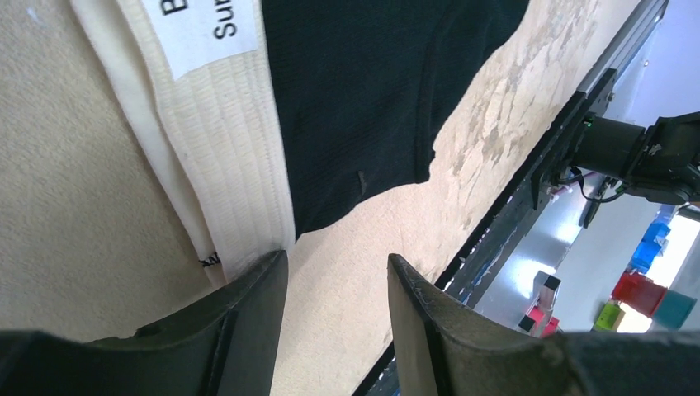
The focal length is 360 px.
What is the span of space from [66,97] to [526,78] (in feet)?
0.963

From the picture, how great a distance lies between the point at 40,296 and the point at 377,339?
8.96 inches

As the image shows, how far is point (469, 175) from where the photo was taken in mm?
277

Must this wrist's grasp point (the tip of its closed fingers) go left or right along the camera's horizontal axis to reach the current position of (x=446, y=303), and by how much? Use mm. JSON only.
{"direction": "right", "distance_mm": 31}

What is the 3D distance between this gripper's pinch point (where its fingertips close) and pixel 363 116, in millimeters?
62

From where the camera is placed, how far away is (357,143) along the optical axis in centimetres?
15.8

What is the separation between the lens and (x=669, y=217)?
2506 mm

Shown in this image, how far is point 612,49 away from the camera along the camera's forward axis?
430mm

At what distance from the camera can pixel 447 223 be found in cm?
28.7

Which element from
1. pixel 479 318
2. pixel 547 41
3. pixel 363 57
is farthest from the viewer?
pixel 547 41

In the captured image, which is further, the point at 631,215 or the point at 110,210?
the point at 631,215

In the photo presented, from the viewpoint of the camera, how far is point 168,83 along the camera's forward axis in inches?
3.76

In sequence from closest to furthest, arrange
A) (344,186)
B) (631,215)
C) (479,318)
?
(479,318) → (344,186) → (631,215)

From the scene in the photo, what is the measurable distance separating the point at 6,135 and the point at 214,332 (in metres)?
0.066

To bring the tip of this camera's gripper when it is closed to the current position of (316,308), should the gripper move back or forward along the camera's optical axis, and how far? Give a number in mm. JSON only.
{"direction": "forward", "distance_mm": 52}

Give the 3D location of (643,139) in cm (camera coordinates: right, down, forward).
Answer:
(31.7, -6.5, 38.6)

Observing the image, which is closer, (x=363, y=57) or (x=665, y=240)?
(x=363, y=57)

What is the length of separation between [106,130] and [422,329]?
0.307ft

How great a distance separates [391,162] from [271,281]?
0.093m

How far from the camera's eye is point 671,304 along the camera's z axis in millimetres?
2205

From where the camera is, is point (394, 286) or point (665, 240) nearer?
point (394, 286)

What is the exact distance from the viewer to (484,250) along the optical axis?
0.374 m

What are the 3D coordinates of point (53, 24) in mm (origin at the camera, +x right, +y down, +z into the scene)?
(-67, -39, 78)

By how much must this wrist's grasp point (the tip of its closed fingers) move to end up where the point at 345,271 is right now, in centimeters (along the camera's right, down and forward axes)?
(0.2, 1.7, 5.7)

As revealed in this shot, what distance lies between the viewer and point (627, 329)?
7.474ft

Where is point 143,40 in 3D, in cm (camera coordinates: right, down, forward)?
(-5.0, -3.8, 8.4)

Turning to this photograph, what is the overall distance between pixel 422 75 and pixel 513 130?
0.553ft
